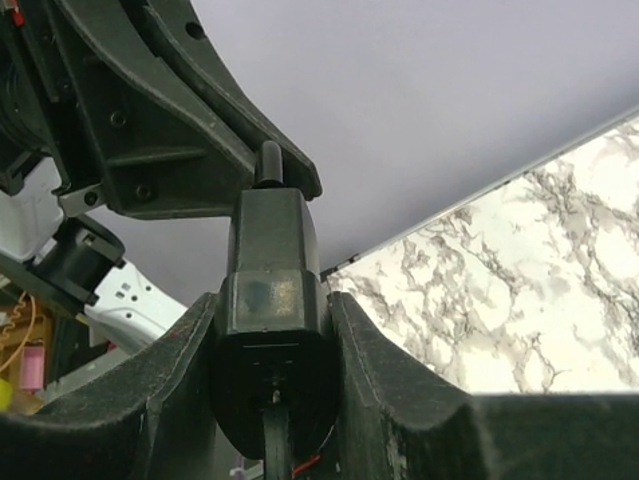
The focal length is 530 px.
From the lens, the black key near <279, 460> is about 10.6 cm away.
Of the spot at pixel <79, 263> and the spot at pixel <298, 325>, nearest the camera position is the spot at pixel <298, 325>.
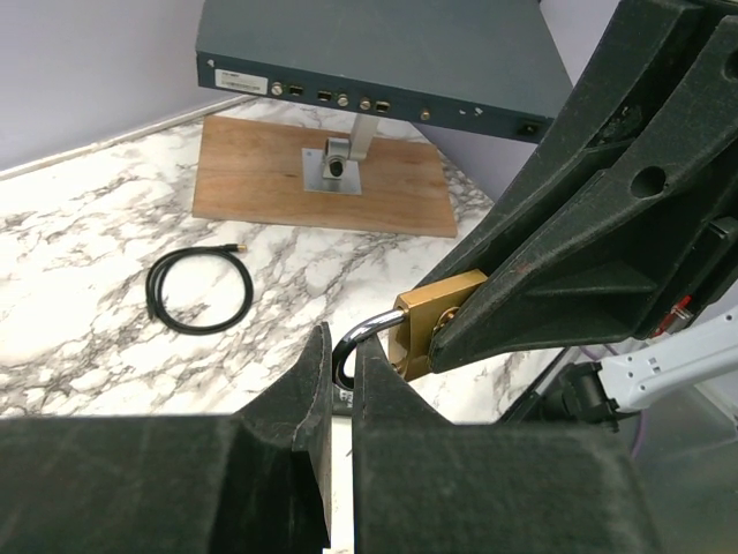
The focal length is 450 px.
From the lens, the spot at pixel <607, 128> is about 13.3 cm away.
Of the dark flat equipment box near <369, 40> and the wooden board near <265, 173>, nearest the camera position is the dark flat equipment box.
